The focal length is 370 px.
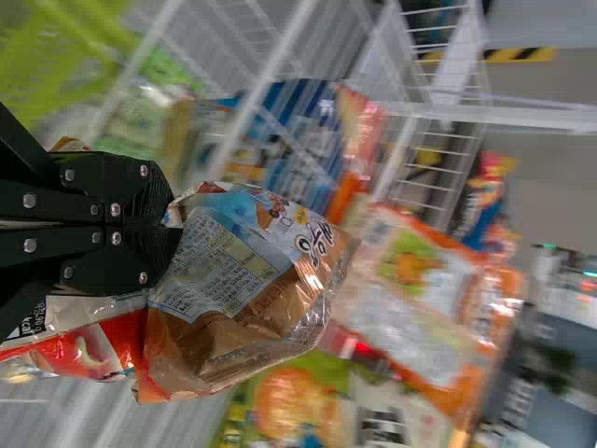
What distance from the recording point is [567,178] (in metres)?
1.493

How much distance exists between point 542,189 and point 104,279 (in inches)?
68.96

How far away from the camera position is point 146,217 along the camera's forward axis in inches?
5.56

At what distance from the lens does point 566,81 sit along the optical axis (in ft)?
5.315

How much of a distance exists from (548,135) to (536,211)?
0.335m

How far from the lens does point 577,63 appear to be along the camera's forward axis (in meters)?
1.631

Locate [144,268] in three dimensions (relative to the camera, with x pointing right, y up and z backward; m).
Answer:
(-0.060, -0.018, -0.138)

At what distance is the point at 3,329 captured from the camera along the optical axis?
3.61 inches

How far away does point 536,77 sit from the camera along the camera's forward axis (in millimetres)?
1712

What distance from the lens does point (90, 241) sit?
0.374 ft

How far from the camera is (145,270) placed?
14.0 cm

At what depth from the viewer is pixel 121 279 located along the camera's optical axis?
129mm

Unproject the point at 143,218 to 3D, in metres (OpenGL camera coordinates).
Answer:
(-0.061, 0.001, -0.140)

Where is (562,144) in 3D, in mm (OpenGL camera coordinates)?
(1072, 321, -1500)
